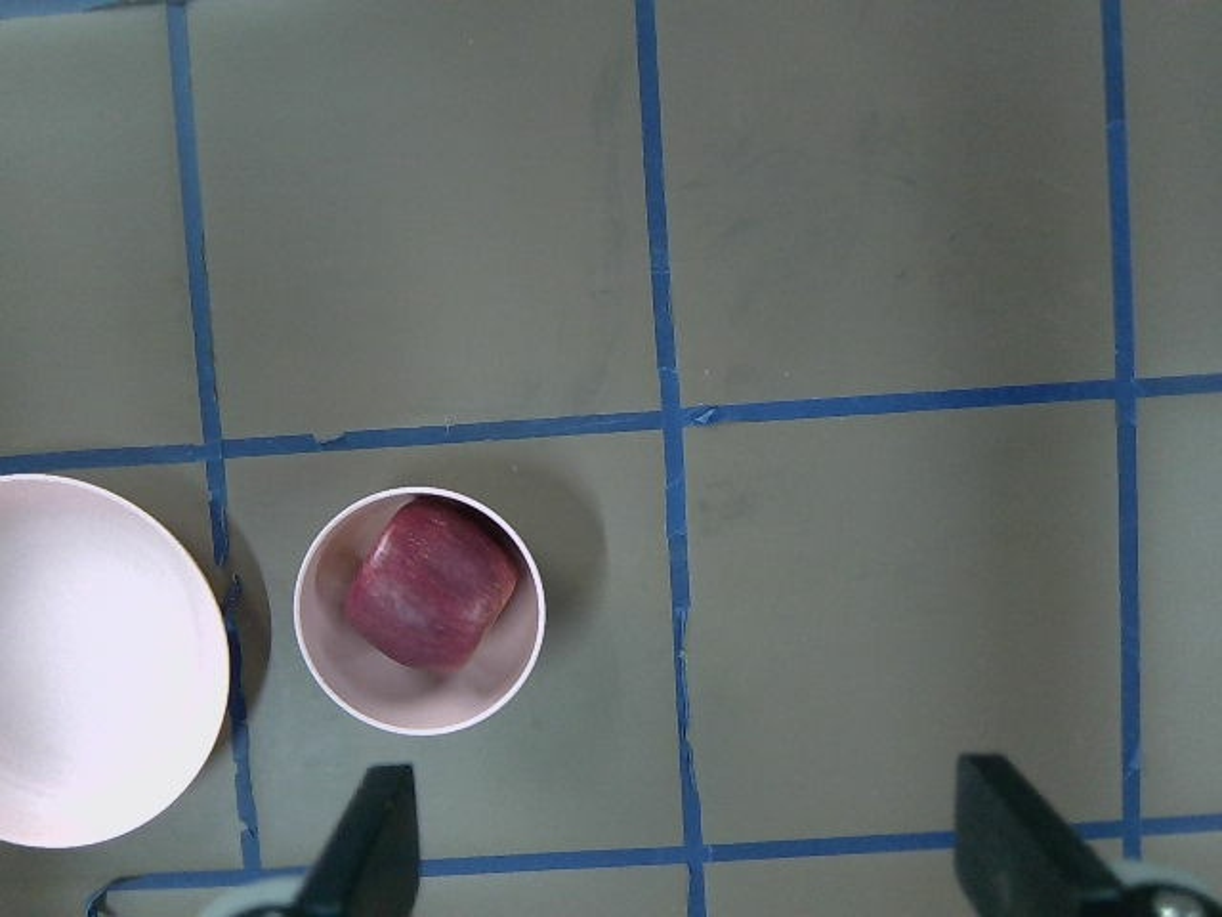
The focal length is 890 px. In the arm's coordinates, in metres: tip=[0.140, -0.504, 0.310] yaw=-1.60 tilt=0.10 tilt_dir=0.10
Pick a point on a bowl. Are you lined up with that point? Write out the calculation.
Bowl: at (388, 696)
Going straight down, the gripper lands at: (651, 566)
Offset right in the picture: about -0.133 m
Offset up in the picture: about -0.058 m
Picture right, in the arm's axes = (cos(yaw), sin(yaw)) = (cos(-1.60), sin(-1.60)) = (-0.029, -1.000)
Picture up, in the arm's axes = (-sin(yaw), cos(yaw)) = (1.000, -0.029)
Move = offset right * picture right + offset up * picture up = -0.133 * (-0.029, -1.000) + (-0.058) * (1.000, -0.029) = (-0.054, 0.135) m
Goal = tip + move = (0.140, -0.504) + (-0.054, 0.135) = (0.086, -0.369) m
Length of the move = sqrt((-0.054)^2 + 0.135^2) = 0.145 m
Lined up (within 0.02 m)? 0.145 >= 0.02, so no
